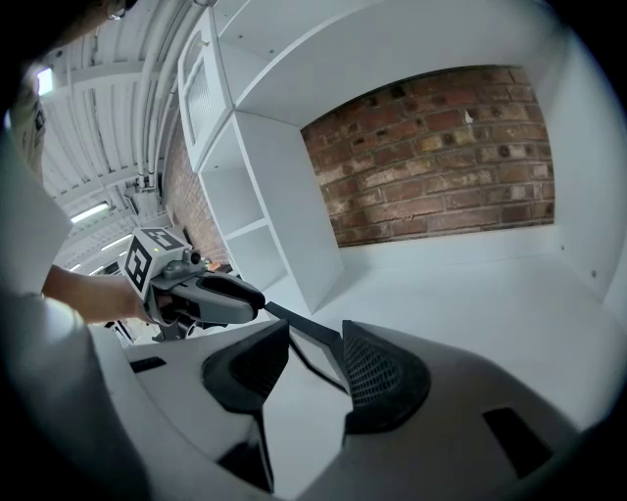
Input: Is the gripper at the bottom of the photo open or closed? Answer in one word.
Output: Open
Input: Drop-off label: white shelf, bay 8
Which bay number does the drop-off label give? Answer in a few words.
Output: Bay 8
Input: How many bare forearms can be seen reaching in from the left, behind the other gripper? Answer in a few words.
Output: One forearm
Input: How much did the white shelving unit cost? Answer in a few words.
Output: Can't tell from the photo
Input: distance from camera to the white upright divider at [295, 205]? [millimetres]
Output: Roughly 350 millimetres from the viewpoint.
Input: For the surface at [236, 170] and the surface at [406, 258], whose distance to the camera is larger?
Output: The surface at [236, 170] is more distant.
